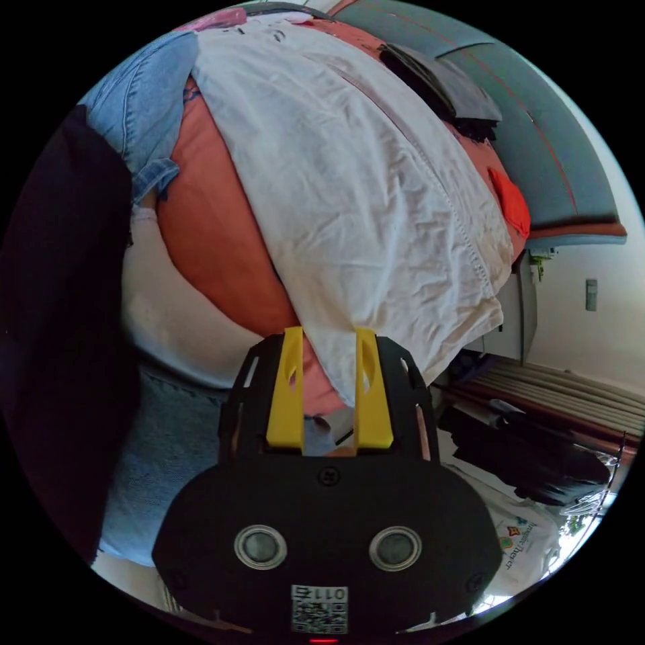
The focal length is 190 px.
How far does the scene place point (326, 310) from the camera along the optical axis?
183 mm

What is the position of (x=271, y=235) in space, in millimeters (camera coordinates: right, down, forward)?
(-49, -88, 161)

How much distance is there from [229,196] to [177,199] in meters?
0.06

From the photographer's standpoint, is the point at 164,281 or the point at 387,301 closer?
the point at 164,281

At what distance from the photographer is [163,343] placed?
4.75 inches

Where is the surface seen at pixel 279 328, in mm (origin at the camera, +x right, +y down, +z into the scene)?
(-43, -2, 178)

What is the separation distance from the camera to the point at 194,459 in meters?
0.11

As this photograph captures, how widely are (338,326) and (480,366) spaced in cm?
118.2

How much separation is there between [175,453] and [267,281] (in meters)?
0.17

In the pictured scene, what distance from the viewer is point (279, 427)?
0.06m

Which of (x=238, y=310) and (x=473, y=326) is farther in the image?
(x=473, y=326)

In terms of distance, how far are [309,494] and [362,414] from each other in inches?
1.40

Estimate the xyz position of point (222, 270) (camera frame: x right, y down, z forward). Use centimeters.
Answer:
(-9.4, -5.5, 15.5)

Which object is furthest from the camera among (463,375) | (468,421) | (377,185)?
(463,375)

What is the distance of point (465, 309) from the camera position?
23.1 cm

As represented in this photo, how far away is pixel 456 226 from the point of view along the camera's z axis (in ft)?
0.63

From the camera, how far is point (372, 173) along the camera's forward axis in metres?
0.17

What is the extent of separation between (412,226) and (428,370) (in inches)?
7.43

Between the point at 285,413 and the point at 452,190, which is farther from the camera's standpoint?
the point at 452,190

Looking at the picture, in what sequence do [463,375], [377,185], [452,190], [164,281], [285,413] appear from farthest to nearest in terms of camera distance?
1. [463,375]
2. [452,190]
3. [377,185]
4. [164,281]
5. [285,413]

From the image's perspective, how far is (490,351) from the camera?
79.0 centimetres

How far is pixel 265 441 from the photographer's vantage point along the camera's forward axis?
0.06 meters

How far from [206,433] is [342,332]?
0.16 meters
